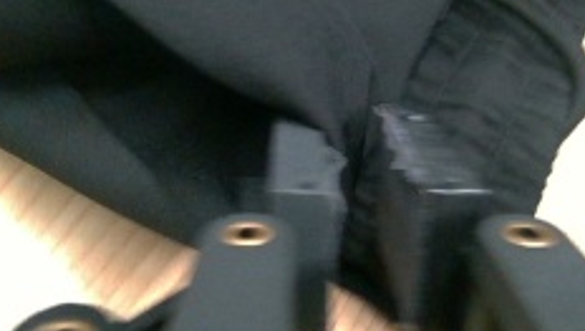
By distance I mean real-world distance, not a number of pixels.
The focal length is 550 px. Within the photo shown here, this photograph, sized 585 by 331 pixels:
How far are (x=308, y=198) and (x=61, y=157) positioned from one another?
7.2 centimetres

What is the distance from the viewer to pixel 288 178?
3.28 inches

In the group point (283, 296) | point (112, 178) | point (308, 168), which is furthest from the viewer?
point (112, 178)

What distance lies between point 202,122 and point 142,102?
0.017 metres

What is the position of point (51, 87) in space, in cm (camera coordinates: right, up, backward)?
(-5.9, 1.9, -13.3)

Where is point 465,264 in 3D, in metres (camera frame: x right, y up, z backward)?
(0.025, -0.014, -0.081)

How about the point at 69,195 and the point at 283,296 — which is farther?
the point at 69,195

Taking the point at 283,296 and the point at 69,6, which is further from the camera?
the point at 69,6

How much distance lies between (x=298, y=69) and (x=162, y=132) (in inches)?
2.03

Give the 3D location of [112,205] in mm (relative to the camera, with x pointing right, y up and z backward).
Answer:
(-42, -9, -128)

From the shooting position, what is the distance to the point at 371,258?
14.6cm

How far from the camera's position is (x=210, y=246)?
0.230 feet

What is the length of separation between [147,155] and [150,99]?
0.019 m

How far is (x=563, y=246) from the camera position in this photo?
7.0 centimetres

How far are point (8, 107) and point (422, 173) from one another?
0.317ft

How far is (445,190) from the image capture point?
0.259ft

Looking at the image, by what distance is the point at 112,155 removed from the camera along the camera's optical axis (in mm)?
125

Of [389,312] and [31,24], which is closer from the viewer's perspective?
[31,24]

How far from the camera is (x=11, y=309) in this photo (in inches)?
5.11

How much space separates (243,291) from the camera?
6.2cm

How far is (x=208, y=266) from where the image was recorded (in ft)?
0.218

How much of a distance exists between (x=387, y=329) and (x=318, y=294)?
0.085 m

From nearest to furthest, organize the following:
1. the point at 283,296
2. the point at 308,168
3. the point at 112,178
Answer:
the point at 283,296
the point at 308,168
the point at 112,178
